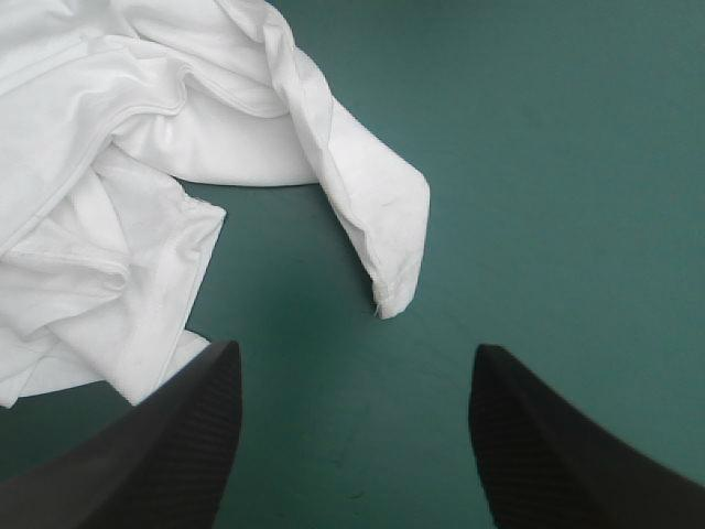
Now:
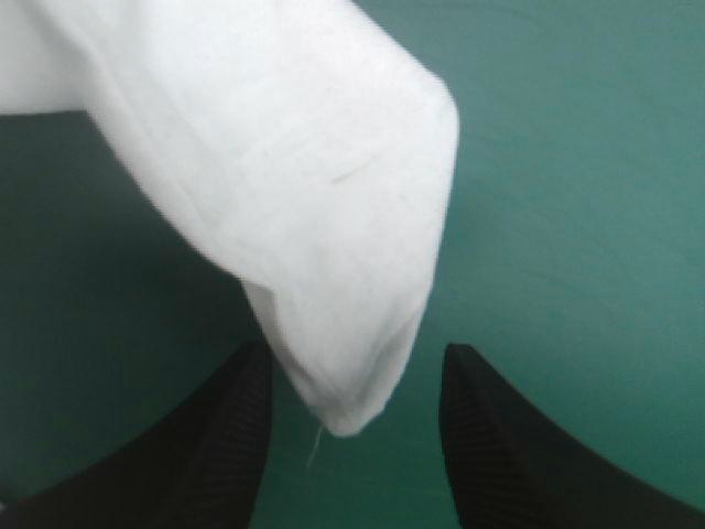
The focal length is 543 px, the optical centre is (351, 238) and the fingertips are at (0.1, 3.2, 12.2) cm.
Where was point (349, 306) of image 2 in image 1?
[389, 249]
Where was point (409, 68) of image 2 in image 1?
[409, 168]
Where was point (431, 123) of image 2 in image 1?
[419, 188]
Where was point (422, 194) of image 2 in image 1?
[417, 213]
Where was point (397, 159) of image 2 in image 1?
[406, 199]
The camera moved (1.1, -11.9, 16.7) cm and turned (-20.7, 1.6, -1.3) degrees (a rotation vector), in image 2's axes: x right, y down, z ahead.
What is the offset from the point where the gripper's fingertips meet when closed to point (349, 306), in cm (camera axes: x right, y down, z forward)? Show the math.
Same point in image 1: (389, 249)
Lens distortion: small
With the camera's turn undone = (389, 249) rotated by (20.7, -1.6, 1.3) degrees = (378, 46)
Parallax in y = 46 - 306 = -260 px
Pixels from centre = 46 - 238 = -192 px
Depth = (focal length * move down - pixels from centre * move ahead) / parallax = (543 * (-11.9) - (-192) * 16.7) / (-260) = (-6461.7 - (-3206.4)) / (-260) = -3255.3 / (-260) = 12.5 cm
Right of the camera = (x - centre x) * depth / focal length = (349 - 351) * 12.5 / 543 = 0.0 cm
Down from the camera = (y - centre y) * depth / focal length = (306 - 238) * 12.5 / 543 = 1.6 cm
Offset = (right, down, depth) - fingertips = (0.0, 1.6, 12.5) - (0.1, 3.2, 12.2) = (-0.1, -1.6, 0.3) cm
Is that point where the fingertips would close? maybe
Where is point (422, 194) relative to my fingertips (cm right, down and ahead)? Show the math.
Same point in image 1: (417, 213)
Lens distortion: small
With the camera's turn undone = (417, 213) rotated by (20.7, -1.6, 1.3) degrees = (410, 6)
Parallax in y = 6 - 194 = -188 px
Pixels from centre = 6 - 238 = -232 px
Depth = (focal length * move down - pixels from centre * move ahead) / parallax = (543 * (-11.9) - (-232) * 16.7) / (-188) = (-6461.7 - (-3874.4)) / (-188) = -2587.3 / (-188) = 13.8 cm
Right of the camera = (x - centre x) * depth / focal length = (422 - 351) * 13.8 / 543 = 1.8 cm
Down from the camera = (y - centre y) * depth / focal length = (194 - 238) * 13.8 / 543 = -1.1 cm
Offset = (right, down, depth) - fingertips = (1.8, -1.1, 13.8) - (0.1, 3.2, 12.2) = (1.7, -4.3, 1.6) cm
Is that point where the fingertips would close? no
